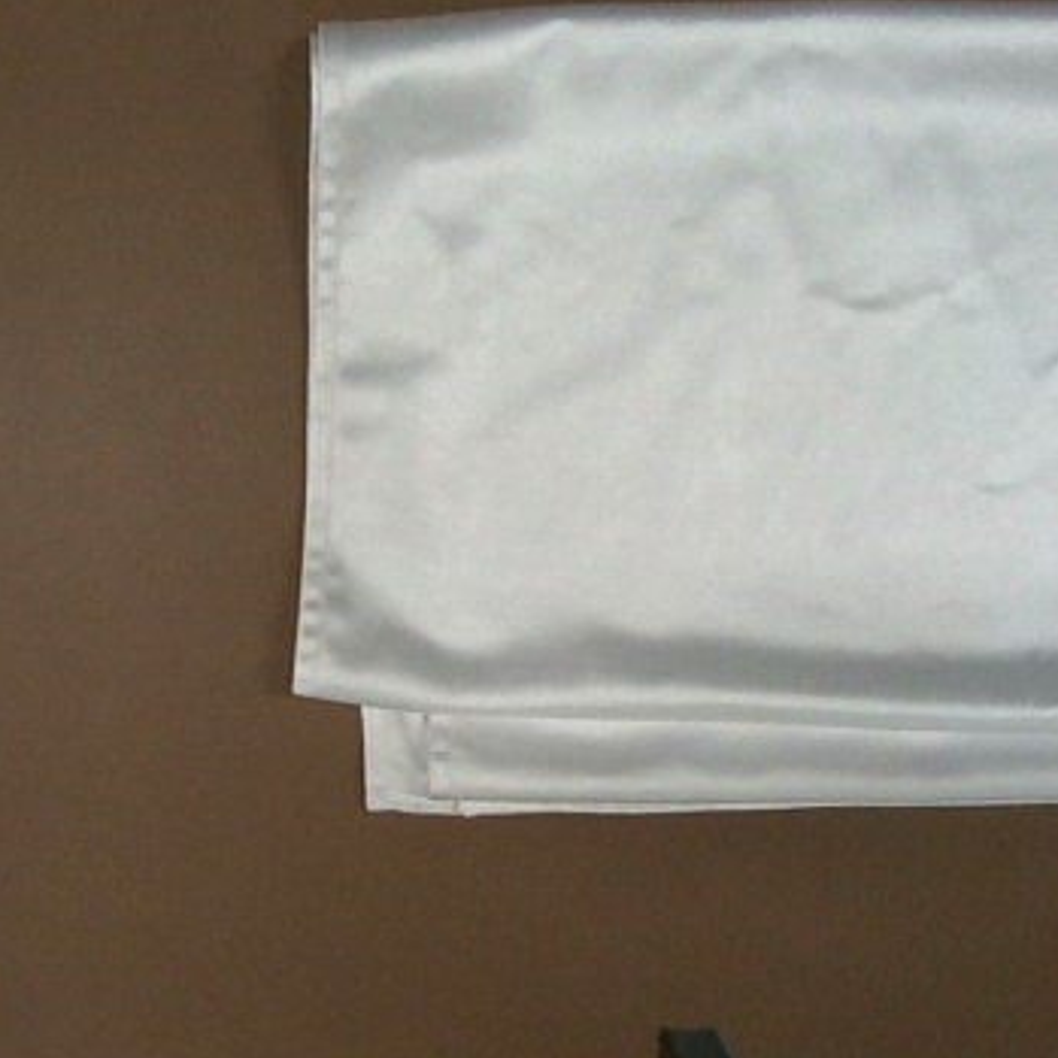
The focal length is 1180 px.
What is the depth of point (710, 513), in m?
0.541
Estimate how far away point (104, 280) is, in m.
0.544
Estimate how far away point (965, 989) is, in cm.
56.1
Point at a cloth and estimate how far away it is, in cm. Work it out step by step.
Position in the image: (835, 386)
Endpoints: (815, 10), (829, 804)
Apparent span = √((829 − 815)² + (804 − 10)²) = 794 px
True span ≈ 35.7 cm
Depth = focal length × true span / apparent span = 1180 × 35.7 / 794 = 53.1 cm
